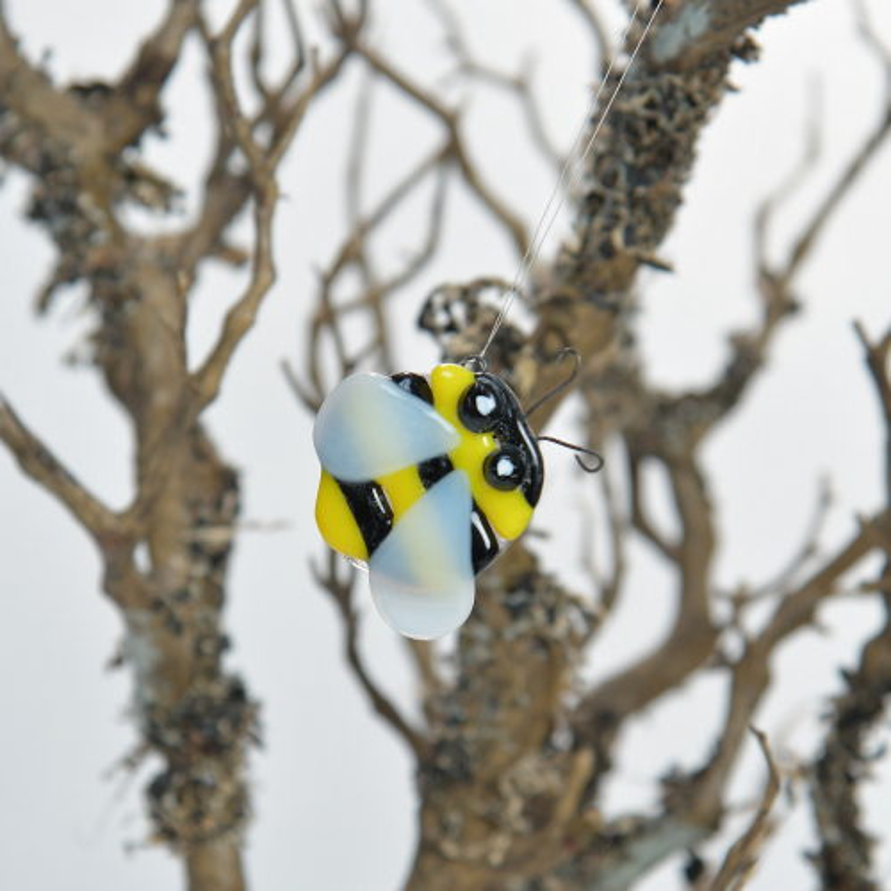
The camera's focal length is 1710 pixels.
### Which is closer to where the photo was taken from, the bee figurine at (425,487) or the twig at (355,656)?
bee figurine

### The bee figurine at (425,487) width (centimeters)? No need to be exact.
5

